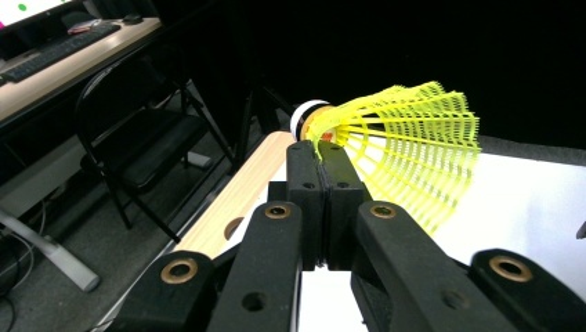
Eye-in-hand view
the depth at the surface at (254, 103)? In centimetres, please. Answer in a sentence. The surface at (254, 103) lies at roughly 153.9 cm from the camera.
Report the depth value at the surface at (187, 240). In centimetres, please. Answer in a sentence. The surface at (187, 240) has a depth from the camera of 51.0 cm.
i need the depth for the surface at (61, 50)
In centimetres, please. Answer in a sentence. The depth of the surface at (61, 50) is 113.6 cm.
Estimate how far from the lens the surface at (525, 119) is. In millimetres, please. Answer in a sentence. The z-distance from the camera to the surface at (525, 119) is 994 mm.
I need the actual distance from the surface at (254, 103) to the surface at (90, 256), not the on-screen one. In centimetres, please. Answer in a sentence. Measured in 3D, the distance from the surface at (254, 103) to the surface at (90, 256) is 106.2 cm.
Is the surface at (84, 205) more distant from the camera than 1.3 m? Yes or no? Yes
